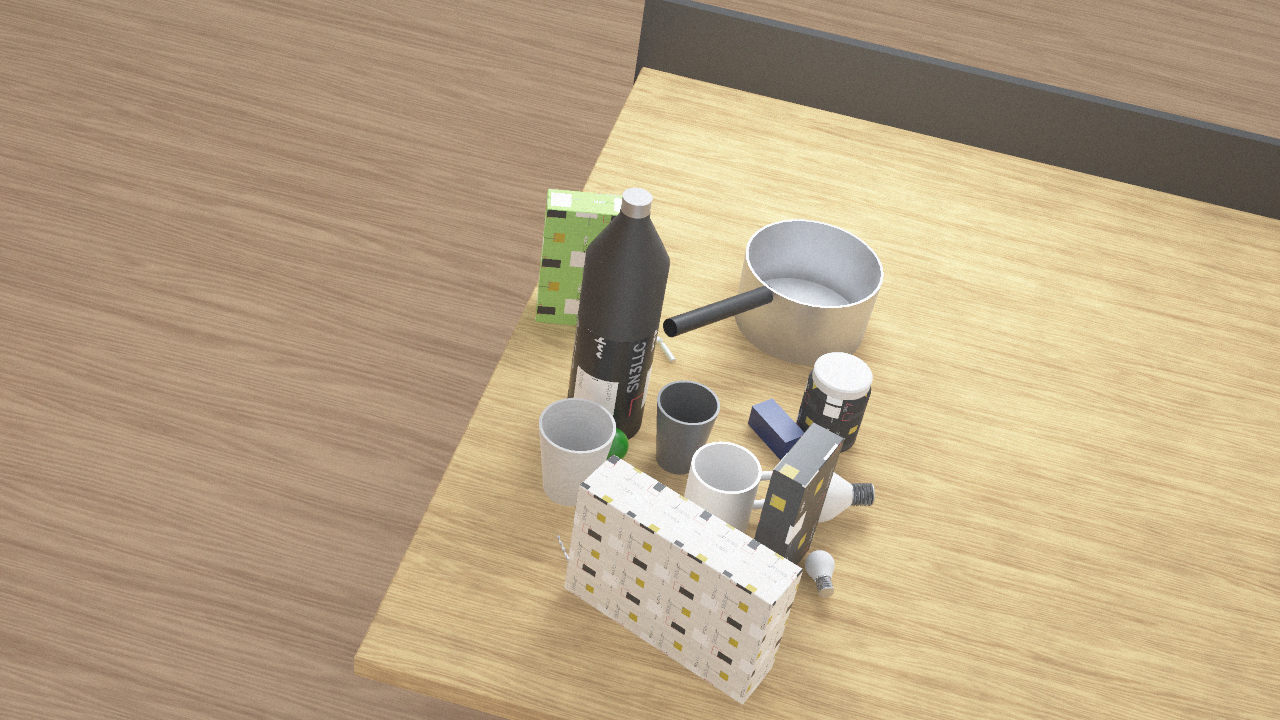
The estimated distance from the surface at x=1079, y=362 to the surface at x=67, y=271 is 2.13 meters.
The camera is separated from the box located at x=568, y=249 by 1.67 meters.
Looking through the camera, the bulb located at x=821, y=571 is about 1.48 meters away.
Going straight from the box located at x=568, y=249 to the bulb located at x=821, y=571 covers 0.48 meters.
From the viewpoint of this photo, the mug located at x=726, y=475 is 1.55 meters away.
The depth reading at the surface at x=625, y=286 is 1.45 meters.
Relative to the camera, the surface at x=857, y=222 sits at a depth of 1.98 meters.
